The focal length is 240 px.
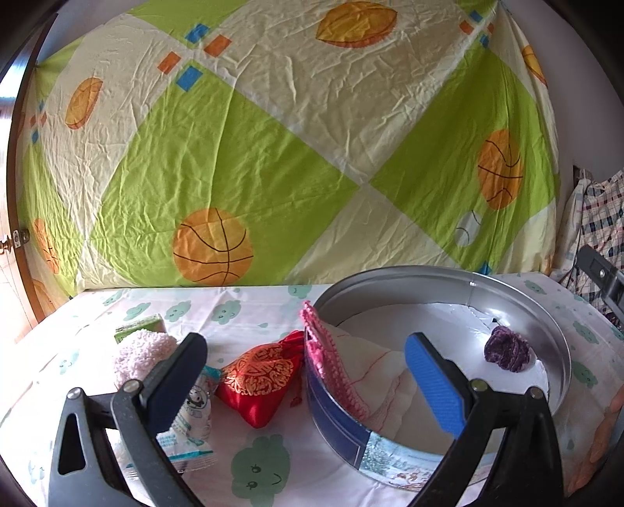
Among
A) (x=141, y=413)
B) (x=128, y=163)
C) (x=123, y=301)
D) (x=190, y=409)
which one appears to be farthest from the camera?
(x=123, y=301)

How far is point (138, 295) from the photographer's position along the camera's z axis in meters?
0.407

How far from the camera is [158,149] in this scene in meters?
0.300

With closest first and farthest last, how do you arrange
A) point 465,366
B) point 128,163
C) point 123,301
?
1. point 465,366
2. point 128,163
3. point 123,301

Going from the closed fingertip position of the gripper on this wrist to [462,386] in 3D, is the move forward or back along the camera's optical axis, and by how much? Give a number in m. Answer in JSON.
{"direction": "back", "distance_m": 0.066}

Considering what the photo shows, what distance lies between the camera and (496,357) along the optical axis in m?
0.176

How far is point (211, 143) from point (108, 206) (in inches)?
9.85

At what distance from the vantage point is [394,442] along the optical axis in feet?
0.287

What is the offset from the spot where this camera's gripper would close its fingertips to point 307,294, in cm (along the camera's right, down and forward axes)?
(0.5, 1.0, 25.7)

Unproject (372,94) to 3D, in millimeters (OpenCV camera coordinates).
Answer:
(101, -257, 277)

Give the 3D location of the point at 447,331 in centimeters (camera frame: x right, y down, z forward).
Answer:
(18.0, 8.2, 25.5)

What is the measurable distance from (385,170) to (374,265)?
16.7cm

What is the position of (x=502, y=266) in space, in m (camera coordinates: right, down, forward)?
(0.426, 0.000, 0.385)

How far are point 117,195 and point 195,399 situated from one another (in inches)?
15.47

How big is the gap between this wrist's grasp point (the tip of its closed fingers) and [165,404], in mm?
84

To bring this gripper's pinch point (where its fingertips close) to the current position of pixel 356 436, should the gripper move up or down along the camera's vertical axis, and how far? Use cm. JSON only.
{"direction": "down", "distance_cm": 6.1}

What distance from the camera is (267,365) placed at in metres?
0.196

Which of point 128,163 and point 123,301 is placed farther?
point 123,301

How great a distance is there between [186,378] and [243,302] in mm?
300

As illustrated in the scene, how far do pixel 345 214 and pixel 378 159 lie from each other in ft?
0.332

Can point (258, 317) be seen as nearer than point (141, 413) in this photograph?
No

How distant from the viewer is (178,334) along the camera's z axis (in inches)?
11.61

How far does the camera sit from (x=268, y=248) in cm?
38.4

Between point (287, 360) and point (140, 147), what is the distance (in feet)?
1.312

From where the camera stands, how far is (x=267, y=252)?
0.388 m

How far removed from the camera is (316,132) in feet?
0.990
